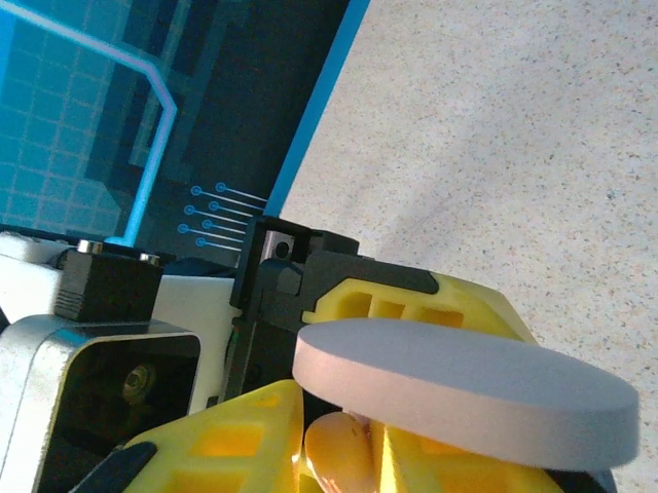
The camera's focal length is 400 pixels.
> I need to know: is the spot at (448, 348) nearer the camera than the spot at (615, 272) is?
Yep
> From where this photo was taken, how far away is the spot at (636, 169)? I need it in cm.
31.2 cm, roughly.
> Say the depth of the spot at (123, 223). I need it in cm.
66.4 cm or so.
> whats closer to the camera the spot at (500, 288) or the spot at (232, 319)
The spot at (232, 319) is closer to the camera.
